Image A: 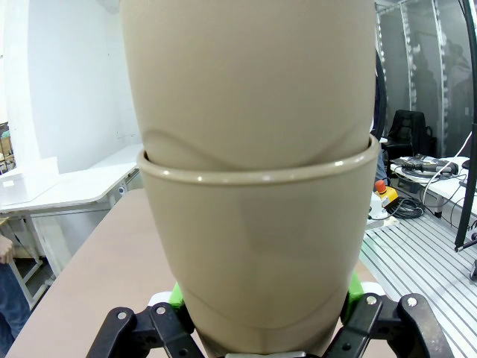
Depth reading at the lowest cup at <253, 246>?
About 68 mm.

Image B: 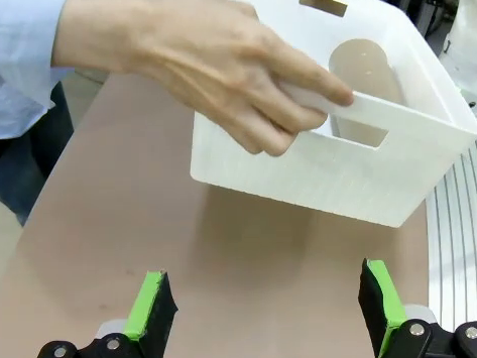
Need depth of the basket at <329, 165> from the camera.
About 326 mm.

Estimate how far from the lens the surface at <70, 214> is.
About 510 mm.

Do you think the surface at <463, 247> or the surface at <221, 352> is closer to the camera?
The surface at <221, 352>.

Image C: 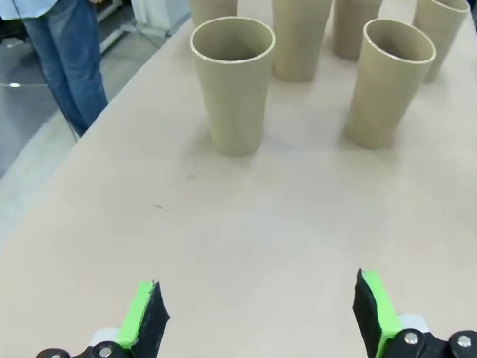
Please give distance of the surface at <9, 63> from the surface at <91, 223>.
About 2595 mm.

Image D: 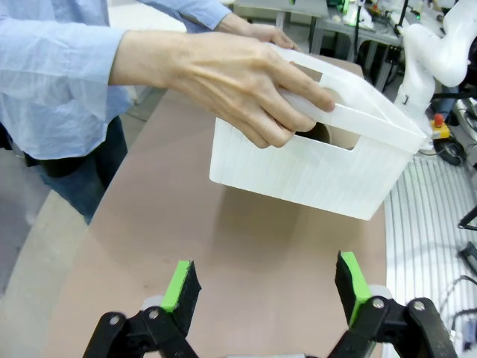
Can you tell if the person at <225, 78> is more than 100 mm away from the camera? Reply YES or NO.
YES.

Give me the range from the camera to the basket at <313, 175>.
About 316 mm.

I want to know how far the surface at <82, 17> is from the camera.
About 384 mm.

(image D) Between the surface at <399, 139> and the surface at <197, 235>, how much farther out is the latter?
About 241 mm.

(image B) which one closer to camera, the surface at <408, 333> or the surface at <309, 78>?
The surface at <408, 333>.

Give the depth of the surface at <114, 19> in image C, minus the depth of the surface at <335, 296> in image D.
2014 mm.

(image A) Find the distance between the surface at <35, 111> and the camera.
About 1441 mm.

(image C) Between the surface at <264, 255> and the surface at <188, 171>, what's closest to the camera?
The surface at <264, 255>.

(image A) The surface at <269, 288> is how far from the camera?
About 75 mm.

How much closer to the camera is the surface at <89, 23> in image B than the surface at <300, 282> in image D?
231 mm.

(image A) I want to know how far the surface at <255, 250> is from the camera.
About 68 mm.

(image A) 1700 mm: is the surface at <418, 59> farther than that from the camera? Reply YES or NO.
YES.

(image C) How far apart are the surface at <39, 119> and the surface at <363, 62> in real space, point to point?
About 2028 mm.

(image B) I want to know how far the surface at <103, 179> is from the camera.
About 546 mm.

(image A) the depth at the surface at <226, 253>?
About 70 mm.

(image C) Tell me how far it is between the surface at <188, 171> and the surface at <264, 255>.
About 148 mm.

